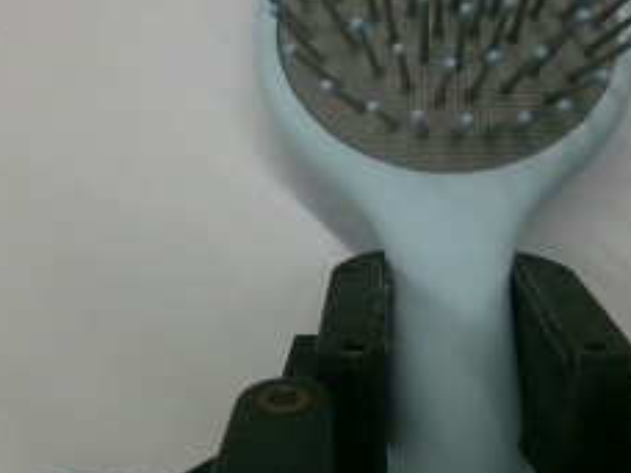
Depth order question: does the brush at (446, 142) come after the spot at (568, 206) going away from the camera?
no

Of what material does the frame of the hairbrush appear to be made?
It appears to be made of smooth plastic.

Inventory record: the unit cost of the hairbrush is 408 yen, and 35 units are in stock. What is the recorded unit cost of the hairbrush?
The recorded unit cost of the hairbrush is 408 yen.

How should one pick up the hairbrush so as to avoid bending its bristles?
Grasp it by the handle.

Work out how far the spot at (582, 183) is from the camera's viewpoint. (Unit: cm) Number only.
12.5

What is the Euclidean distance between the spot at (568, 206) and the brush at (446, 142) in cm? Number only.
4.7

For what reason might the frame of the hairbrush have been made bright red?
The frame of the hairbrush is not red; it is pale blue.

